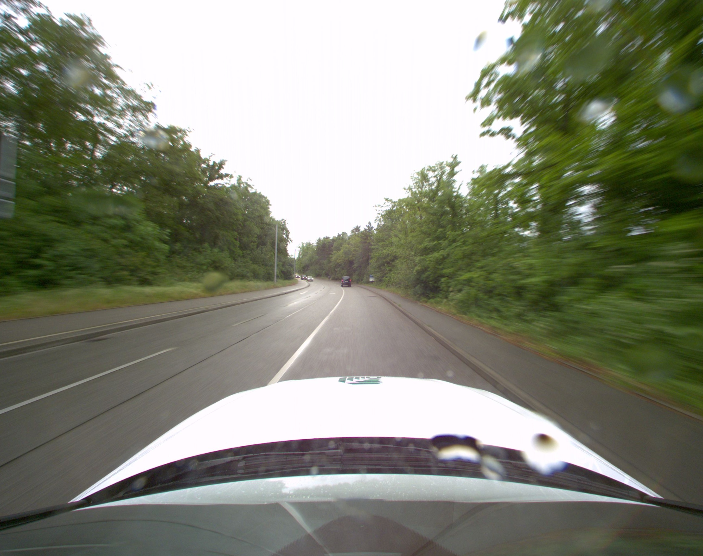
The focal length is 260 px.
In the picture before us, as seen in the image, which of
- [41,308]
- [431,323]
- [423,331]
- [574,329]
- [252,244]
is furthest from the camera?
[252,244]

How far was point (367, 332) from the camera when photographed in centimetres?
735

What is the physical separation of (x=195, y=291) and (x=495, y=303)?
16603mm

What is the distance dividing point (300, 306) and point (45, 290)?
33.7 ft

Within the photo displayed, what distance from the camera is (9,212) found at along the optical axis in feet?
23.2

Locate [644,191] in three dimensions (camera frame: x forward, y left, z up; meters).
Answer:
(5.59, -6.13, 1.78)

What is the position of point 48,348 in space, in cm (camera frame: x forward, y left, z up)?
(592, 693, -159)

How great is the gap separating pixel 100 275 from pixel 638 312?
18587 mm

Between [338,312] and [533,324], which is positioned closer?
[533,324]

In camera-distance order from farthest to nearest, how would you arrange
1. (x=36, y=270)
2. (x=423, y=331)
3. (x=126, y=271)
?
1. (x=126, y=271)
2. (x=36, y=270)
3. (x=423, y=331)

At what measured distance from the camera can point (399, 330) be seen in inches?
299

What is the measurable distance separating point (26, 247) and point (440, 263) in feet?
57.9

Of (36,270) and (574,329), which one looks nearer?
(574,329)

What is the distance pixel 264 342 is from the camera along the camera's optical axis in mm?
6344

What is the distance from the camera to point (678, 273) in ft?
11.5

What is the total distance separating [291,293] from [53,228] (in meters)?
18.2

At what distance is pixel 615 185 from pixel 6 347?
13487mm

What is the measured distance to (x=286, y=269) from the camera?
5549 cm

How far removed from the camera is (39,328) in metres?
6.98

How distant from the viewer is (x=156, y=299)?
1349cm

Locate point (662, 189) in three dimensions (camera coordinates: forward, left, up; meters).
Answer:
(5.31, -6.18, 1.73)

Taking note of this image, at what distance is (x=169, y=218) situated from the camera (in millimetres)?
23569
